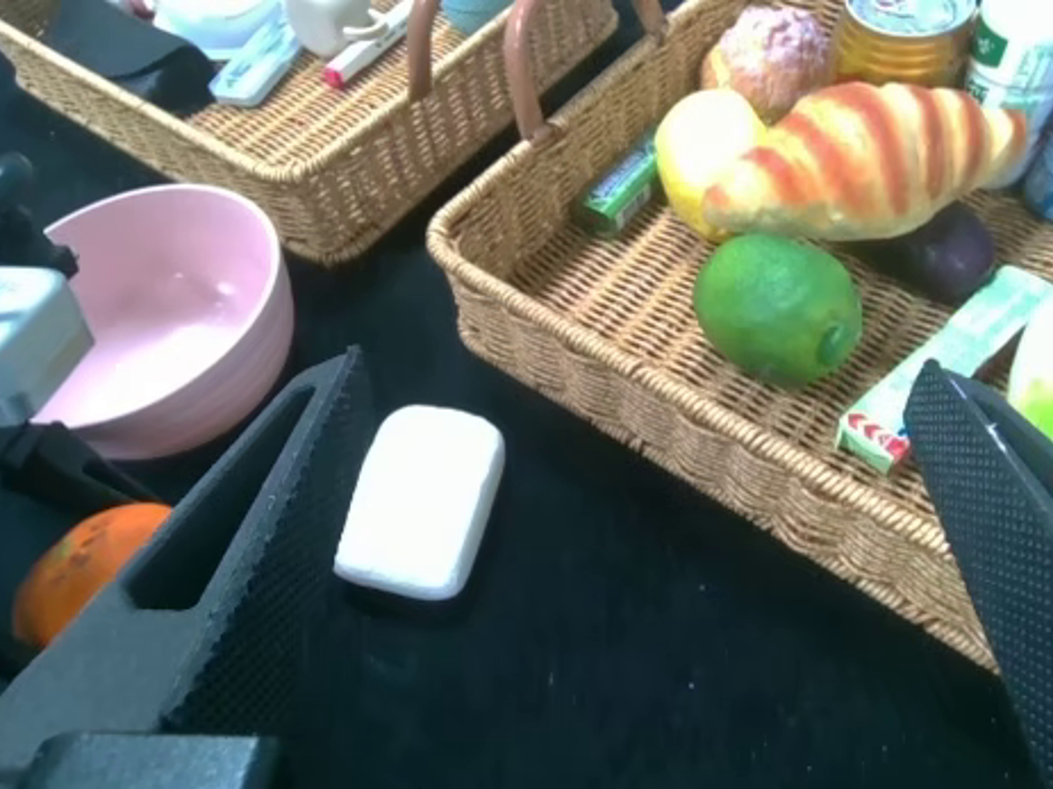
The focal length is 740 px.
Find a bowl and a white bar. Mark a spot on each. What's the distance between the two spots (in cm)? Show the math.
Bowl: pixel (169, 308), depth: about 40.1 cm
White bar: pixel (419, 501), depth: about 32.4 cm
Gap in the image plane: about 18.2 cm
Depth gap = 40.1 - 32.4 = 7.7 cm
Total distance = sqrt(gap in the image plane^2 + depth gap^2) = sqrt(18.2^2 + 7.7^2) = 19.8 cm
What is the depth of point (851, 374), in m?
0.360
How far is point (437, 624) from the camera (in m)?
0.315
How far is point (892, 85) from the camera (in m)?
0.329
